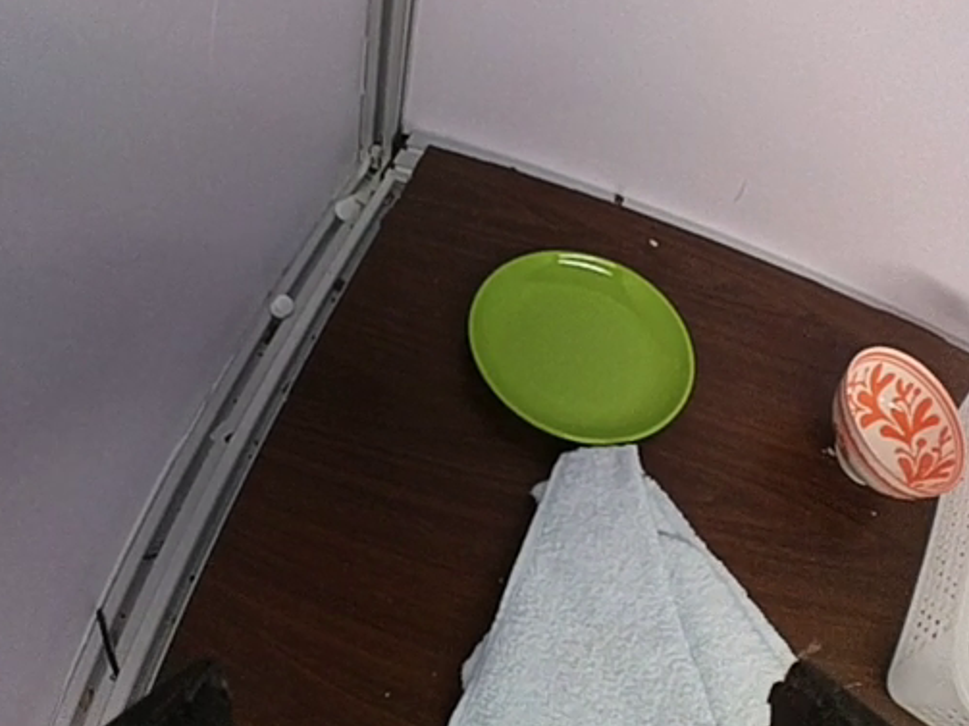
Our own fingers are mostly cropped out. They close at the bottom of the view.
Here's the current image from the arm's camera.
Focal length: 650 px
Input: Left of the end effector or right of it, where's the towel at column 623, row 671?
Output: Right
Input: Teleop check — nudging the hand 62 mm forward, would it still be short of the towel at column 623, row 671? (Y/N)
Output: Y
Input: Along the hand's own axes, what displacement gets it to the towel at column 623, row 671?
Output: 60 mm to the right, 169 mm down, 144 mm forward
